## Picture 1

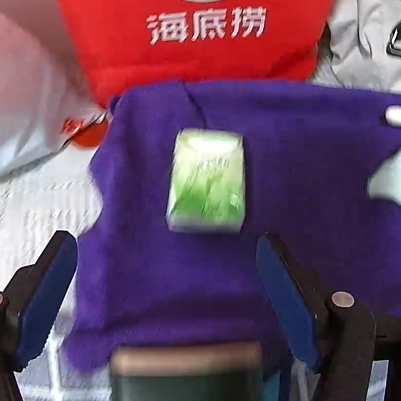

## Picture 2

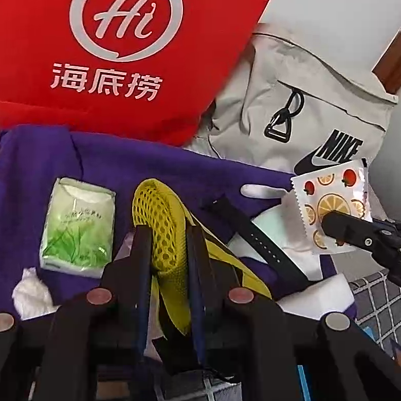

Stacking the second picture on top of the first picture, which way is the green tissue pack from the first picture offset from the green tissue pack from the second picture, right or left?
right

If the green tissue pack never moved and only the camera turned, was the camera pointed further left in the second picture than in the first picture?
no

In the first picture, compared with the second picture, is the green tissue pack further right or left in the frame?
right

